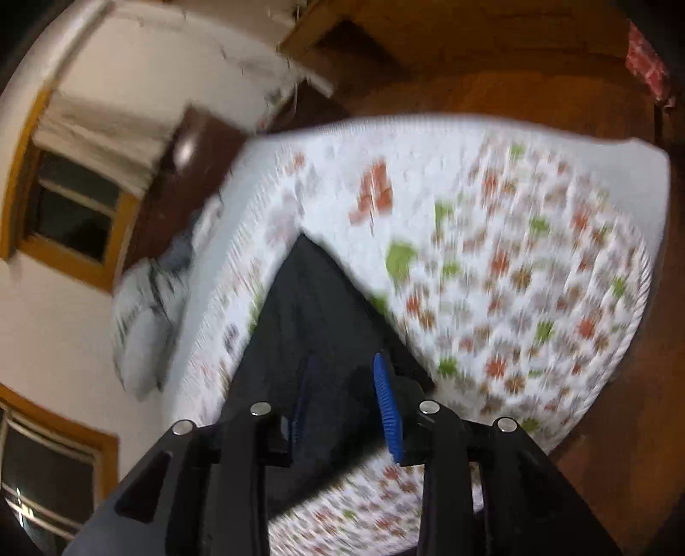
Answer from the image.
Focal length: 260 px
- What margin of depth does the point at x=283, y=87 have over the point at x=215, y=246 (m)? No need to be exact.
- Around 0.6 m deeper.
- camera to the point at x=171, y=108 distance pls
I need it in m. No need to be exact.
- About 1.3 m from the camera.
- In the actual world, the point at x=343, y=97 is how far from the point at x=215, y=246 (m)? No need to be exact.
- Straight line: 1.8 m.
